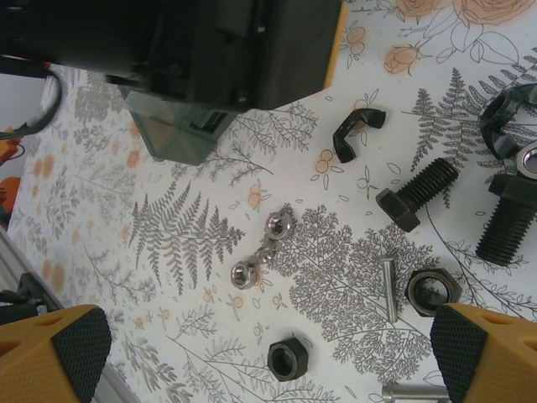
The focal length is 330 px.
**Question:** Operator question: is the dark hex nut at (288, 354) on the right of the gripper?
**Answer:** yes

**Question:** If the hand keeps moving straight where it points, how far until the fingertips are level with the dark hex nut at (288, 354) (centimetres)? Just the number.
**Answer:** 8.4

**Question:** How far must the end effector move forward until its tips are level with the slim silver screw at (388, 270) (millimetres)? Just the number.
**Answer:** 80

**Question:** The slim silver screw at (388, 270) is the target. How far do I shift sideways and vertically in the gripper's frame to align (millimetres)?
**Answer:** right by 67; down by 45

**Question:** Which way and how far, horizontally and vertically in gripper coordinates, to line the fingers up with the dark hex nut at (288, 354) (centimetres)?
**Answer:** right by 1.2; down by 11.9

